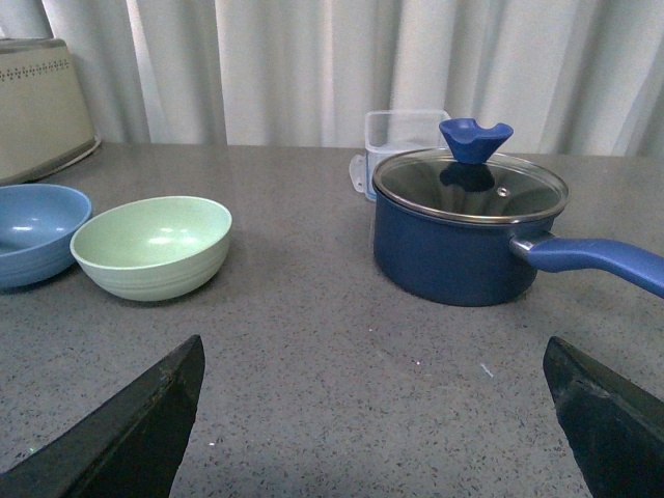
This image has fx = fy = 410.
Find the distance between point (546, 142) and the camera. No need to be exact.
75 centimeters
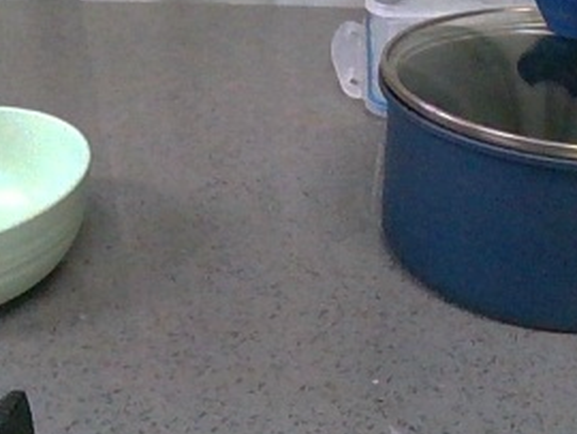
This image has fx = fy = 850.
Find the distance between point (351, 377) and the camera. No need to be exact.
34 centimeters
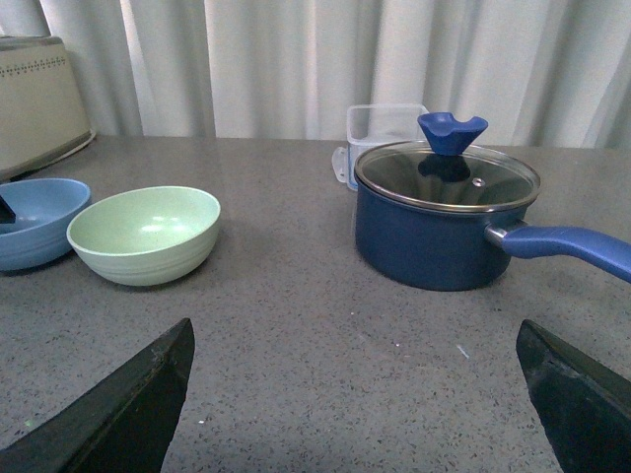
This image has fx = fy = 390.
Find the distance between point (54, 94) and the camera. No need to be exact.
66 centimeters
